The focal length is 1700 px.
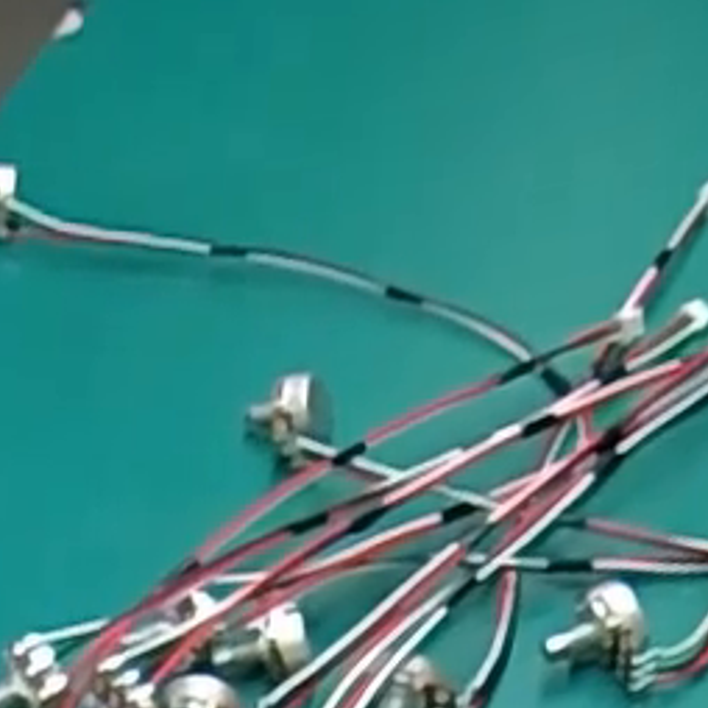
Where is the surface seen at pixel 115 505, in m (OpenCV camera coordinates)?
(-0.055, 0.035, 0.392)

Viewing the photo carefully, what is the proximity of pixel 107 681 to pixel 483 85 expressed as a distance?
57.9 cm

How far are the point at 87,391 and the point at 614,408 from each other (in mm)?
131

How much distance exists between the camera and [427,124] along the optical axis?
0.856m

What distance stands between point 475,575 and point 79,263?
160 millimetres

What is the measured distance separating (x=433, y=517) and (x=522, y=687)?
44 millimetres

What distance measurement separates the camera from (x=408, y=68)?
83.3cm

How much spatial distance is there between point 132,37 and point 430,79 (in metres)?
0.146

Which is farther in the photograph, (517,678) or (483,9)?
(483,9)

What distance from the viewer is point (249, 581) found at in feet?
1.132

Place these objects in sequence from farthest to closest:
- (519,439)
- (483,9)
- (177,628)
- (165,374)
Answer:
1. (483,9)
2. (165,374)
3. (519,439)
4. (177,628)

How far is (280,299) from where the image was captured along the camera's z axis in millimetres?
436

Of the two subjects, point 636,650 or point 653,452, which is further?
point 653,452

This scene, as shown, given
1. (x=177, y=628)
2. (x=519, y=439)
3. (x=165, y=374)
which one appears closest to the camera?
(x=177, y=628)

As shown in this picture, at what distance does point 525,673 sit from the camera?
352mm

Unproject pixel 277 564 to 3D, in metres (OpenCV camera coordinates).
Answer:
(-0.016, 0.043, 0.348)

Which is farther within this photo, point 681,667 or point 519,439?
point 519,439

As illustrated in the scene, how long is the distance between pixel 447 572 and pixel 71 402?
0.118m

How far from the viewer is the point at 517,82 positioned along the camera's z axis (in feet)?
2.780

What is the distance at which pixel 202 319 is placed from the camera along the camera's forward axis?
0.437 m

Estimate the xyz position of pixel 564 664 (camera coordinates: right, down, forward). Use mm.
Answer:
(44, 65, 351)

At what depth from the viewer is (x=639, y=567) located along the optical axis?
1.207ft

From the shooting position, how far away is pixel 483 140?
86.4 cm
